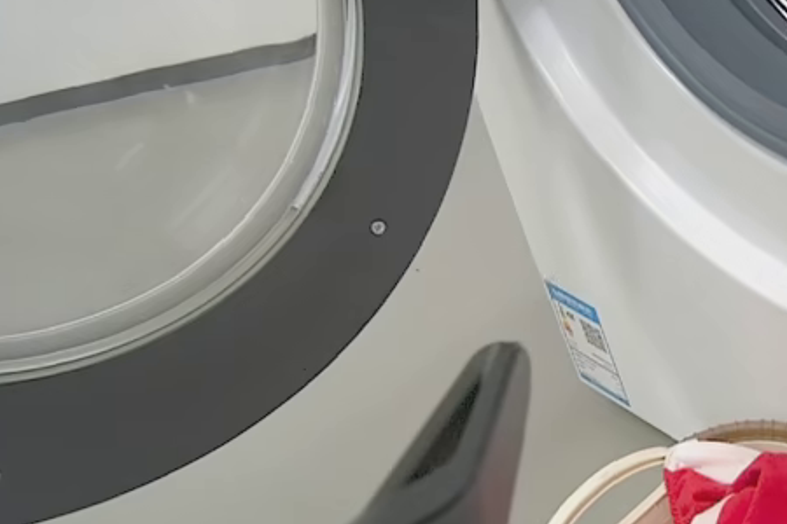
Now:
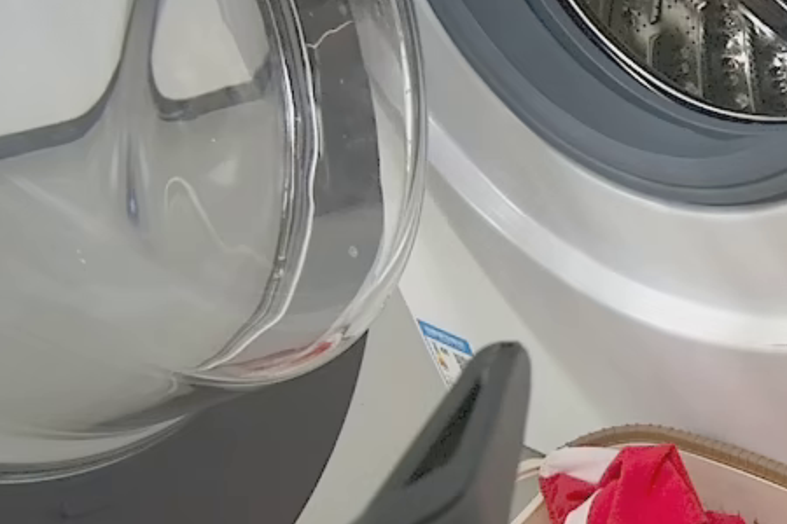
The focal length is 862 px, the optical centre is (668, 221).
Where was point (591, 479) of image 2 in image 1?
[723, 480]
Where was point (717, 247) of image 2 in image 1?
out of view
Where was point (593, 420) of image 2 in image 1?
[722, 405]
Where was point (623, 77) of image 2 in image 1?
out of view
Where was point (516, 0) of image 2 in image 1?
out of view
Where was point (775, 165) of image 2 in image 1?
out of view
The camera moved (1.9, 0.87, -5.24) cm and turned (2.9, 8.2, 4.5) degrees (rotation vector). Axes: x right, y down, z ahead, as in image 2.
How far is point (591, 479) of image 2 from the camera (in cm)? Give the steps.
Same point in image 1: (723, 480)
Lens distortion: small
Without the rotation = (723, 480) rotated by (-2.9, -8.2, -4.5) degrees = (622, 528)
Parallax in y = 528 - 479 = 49 px
Pixels from centre = 528 - 221 = 307 px
Depth = (focal length × move down - pixels from centre × move ahead) / parallax = (862 × 0.87 - 307 × (-5.24)) / 49 = (749.94 - (-1608.68)) / 49 = 2358.62 / 49 = 48.1 cm
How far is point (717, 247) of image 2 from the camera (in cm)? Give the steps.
Same point in image 1: out of view, so can't triangulate
Depth by eye ≈ 47.3 cm
